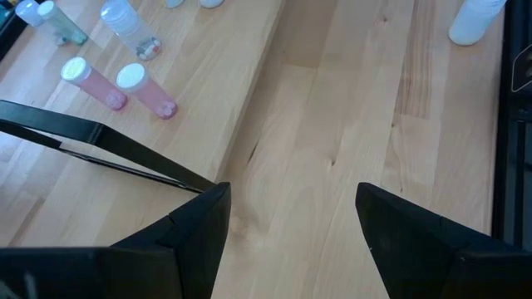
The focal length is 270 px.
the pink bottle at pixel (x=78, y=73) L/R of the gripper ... left
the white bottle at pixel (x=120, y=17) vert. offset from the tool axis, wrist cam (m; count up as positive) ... +0.09
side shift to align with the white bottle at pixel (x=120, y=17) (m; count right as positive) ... -0.16
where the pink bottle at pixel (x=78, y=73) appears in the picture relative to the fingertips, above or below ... above
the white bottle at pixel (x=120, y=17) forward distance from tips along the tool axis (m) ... 0.21
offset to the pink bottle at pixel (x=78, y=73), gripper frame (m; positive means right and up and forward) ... -0.19, +0.04, +0.16
